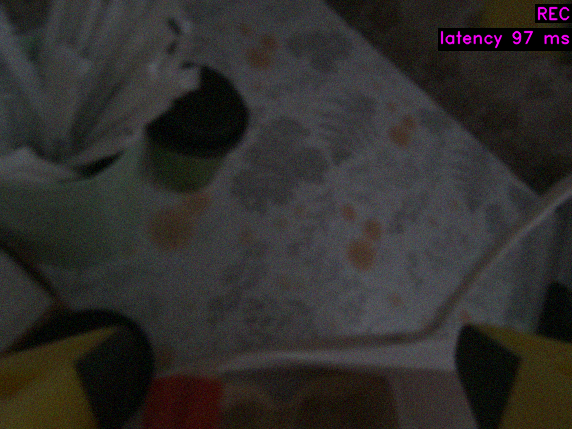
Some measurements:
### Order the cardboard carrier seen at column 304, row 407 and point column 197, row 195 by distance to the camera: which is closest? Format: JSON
{"value": "cardboard carrier seen at column 304, row 407"}

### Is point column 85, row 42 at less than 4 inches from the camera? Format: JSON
{"value": false}

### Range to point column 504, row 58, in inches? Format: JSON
{"value_in": 22.1}

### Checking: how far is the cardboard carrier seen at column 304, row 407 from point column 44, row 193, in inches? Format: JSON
{"value_in": 10.1}

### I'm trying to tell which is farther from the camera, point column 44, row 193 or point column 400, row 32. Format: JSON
{"value": "point column 400, row 32"}

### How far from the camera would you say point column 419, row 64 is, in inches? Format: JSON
{"value_in": 25.5}

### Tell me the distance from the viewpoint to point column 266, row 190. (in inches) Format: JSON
{"value_in": 16.1}

